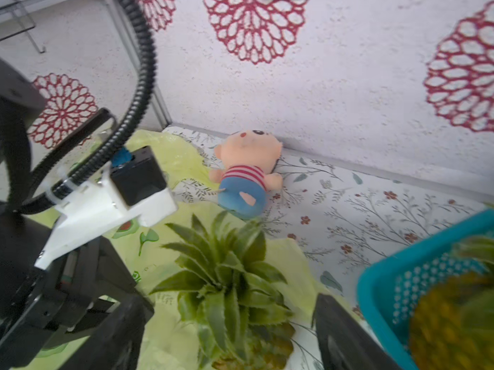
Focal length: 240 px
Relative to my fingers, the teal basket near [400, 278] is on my right.
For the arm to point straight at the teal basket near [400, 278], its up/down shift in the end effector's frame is 0.105 meters down.
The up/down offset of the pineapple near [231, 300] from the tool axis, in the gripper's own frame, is 0.060 meters down.
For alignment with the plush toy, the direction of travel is right.
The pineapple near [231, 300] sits 0.078 meters from the gripper's fingertips.
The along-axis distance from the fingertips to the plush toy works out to 0.337 meters.
